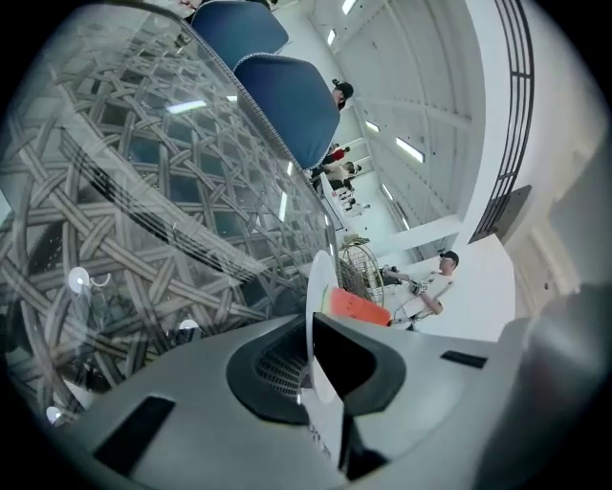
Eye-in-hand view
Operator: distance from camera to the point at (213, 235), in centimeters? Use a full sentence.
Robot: The point at (213, 235) sits 9.3 cm from the camera.
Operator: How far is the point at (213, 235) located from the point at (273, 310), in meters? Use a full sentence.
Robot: The point at (213, 235) and the point at (273, 310) are 0.079 m apart.
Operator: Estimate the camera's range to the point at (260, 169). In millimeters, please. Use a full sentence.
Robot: Seen from the camera, the point at (260, 169) lies at a depth of 177 mm.
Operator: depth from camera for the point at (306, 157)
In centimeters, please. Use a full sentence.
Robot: Seen from the camera, the point at (306, 157) lies at a depth of 50.0 cm.
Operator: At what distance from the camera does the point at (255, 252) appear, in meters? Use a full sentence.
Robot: From where the picture was taken, the point at (255, 252) is about 0.127 m away.
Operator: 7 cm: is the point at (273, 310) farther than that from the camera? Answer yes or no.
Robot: Yes
